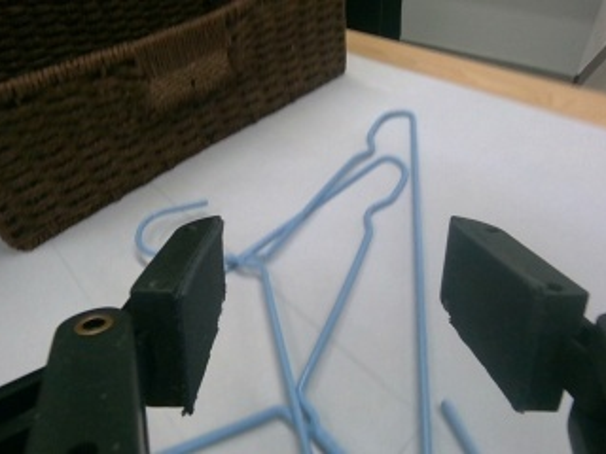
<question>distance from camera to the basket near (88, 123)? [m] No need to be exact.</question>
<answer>0.30 m</answer>
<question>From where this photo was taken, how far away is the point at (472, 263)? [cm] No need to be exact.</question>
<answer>9 cm</answer>
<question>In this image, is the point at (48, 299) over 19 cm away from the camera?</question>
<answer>yes</answer>
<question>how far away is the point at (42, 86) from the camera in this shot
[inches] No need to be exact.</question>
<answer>10 in</answer>
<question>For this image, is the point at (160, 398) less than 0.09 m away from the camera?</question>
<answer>yes</answer>
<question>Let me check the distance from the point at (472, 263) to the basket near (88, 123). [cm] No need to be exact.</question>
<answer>30 cm</answer>
